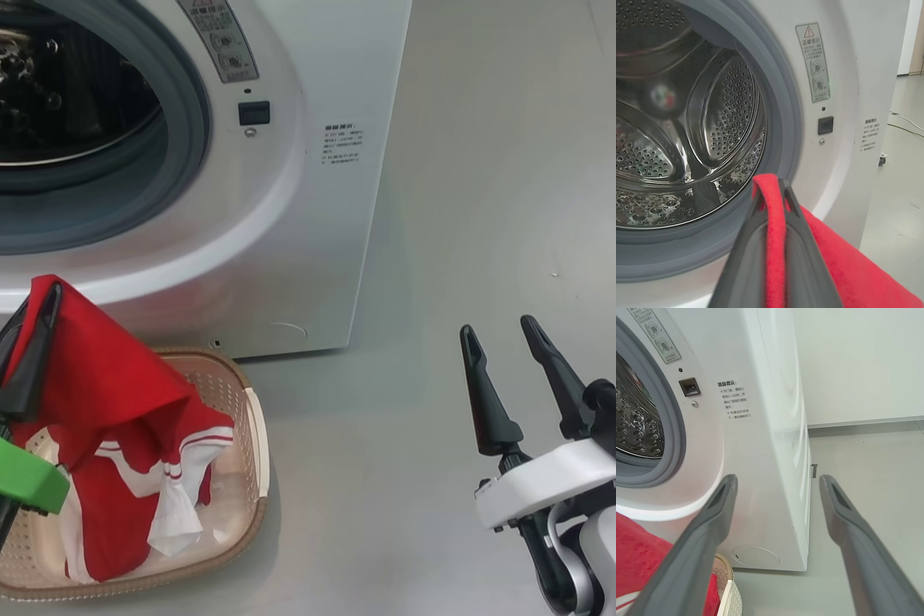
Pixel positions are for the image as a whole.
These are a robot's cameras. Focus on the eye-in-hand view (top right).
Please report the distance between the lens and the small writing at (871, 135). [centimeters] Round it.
26 centimeters
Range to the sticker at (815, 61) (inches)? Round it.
8 inches
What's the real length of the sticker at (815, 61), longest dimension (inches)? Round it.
3 inches
